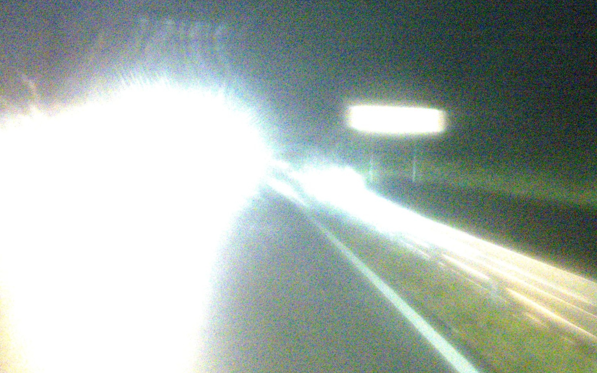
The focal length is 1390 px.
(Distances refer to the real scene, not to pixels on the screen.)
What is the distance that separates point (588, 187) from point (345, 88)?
13293 millimetres

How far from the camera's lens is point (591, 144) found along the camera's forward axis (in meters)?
23.6

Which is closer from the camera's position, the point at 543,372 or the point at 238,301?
the point at 543,372

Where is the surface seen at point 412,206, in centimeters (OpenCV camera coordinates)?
(242, 44, 2956)

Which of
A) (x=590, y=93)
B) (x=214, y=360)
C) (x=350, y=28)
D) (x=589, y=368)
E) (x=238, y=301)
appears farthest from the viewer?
(x=350, y=28)

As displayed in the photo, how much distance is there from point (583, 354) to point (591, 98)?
17.0 meters

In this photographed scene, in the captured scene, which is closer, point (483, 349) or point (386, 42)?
point (483, 349)

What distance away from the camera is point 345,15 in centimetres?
3330

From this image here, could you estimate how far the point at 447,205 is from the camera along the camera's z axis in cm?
2802

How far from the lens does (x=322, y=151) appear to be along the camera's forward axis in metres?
33.6

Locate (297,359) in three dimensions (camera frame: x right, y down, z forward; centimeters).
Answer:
(-1, 125, 1013)

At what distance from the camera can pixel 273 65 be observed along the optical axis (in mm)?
33315

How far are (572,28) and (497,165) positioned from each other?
10.8 ft

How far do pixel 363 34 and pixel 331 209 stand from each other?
426 cm

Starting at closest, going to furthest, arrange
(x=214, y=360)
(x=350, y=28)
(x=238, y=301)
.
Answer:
(x=214, y=360) → (x=238, y=301) → (x=350, y=28)

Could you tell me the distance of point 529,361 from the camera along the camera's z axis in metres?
9.61

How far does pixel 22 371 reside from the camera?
928cm

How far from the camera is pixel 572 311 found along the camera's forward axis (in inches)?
357

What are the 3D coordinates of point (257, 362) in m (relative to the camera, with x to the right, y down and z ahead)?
(-0.30, 1.25, 9.96)

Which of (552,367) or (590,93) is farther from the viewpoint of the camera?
(590,93)

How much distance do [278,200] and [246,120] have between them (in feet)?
6.78

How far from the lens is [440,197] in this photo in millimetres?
30898

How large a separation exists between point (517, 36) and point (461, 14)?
253 centimetres
